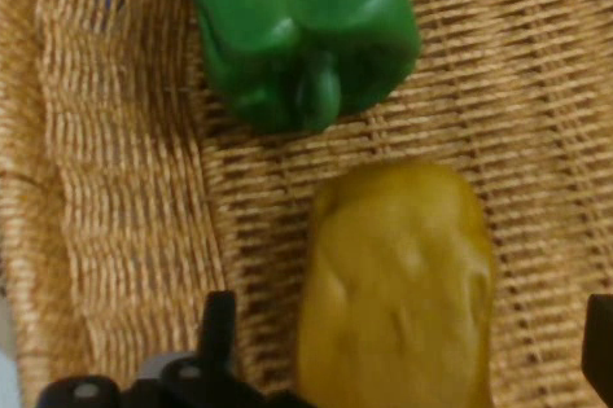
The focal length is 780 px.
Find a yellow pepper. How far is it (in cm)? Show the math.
Location: (399, 292)
Edge pixels: (303, 300), (493, 301)
Apparent span = sqrt((493 - 303)**2 + (301 - 300)**2) = 190 px
True span ~ 5.1 cm
Depth = focal length * true span / apparent span = 780 * 5.1 / 190 = 20.9 cm
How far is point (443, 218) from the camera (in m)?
0.214
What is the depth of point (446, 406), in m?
0.201
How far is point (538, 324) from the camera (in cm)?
25.0
